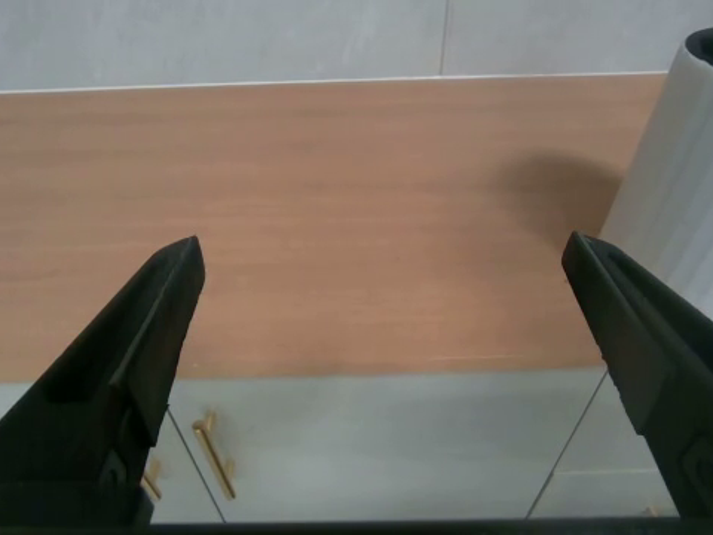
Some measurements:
Please tell me the depth of the spot at pixel <39, 143> as seen from the camera. I need it in cm. Digits only.
63.1

Are the camera and the spot at pixel <547, 382> separated by more than 60 centimeters? (Y/N)
N.

the depth at the spot at pixel <64, 85>, in cm? Digits only.
76.6

In three-dimensional space, how far apart are the spot at pixel <547, 382> and the spot at pixel <470, 381>, in cm? Digits only.
6.8

what is distance of the spot at pixel <482, 119> to the camera
I need it in cm. Digits only.
67.8

Is the spot at pixel <280, 150> nearer than 30 centimeters to the camera or not? (Y/N)
N.

how far is the spot at pixel <280, 150> from the spot at pixel <39, 143> in real life
I need it in cm. Digits only.
32.7

